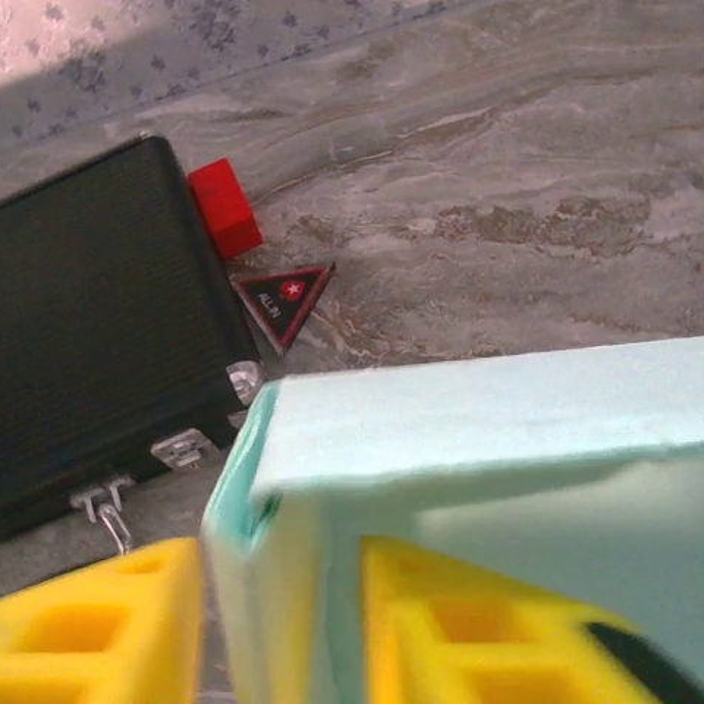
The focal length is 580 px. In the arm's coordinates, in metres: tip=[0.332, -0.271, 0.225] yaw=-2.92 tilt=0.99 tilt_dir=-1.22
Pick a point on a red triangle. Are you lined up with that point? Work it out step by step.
Red triangle: at (279, 301)
Where the gripper would land, going straight down: (363, 645)
Error right in the image ≈ -0.035 m
Error up in the image ≈ 0.190 m
Image right, in the arm's axes = (cos(yaw), sin(yaw)) = (cos(-2.92), sin(-2.92)) = (-0.976, -0.220)
Image up, in the arm's axes = (-sin(yaw), cos(yaw)) = (0.220, -0.976)
Move = error right · image right + error up · image up = -0.035 · (-0.976, -0.220) + 0.190 · (0.220, -0.976) = (0.076, -0.178) m
Target = tip + move = (0.332, -0.271) + (0.076, -0.178) = (0.408, -0.449) m
Length of the move = √(0.076² + (-0.178)²) = 0.194 m
Lined up (within 0.02 m)? 0.194 ≥ 0.02, so no
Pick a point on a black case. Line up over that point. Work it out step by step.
Black case: at (5, 365)
Where the gripper would land, going straight down: (363, 645)
Error right in the image ≈ -0.175 m
Error up in the image ≈ 0.133 m
Image right, in the arm's axes = (cos(yaw), sin(yaw)) = (cos(-2.92), sin(-2.92)) = (-0.976, -0.220)
Image up, in the arm's axes = (-sin(yaw), cos(yaw)) = (0.220, -0.976)
Move = error right · image right + error up · image up = -0.175 · (-0.976, -0.220) + 0.133 · (0.220, -0.976) = (0.200, -0.091) m
Target = tip + move = (0.332, -0.271) + (0.200, -0.091) = (0.532, -0.362) m
Length of the move = √(0.200² + (-0.091)²) = 0.220 m
Lined up already (within 0.02 m)? 0.220 ≥ 0.02, so no
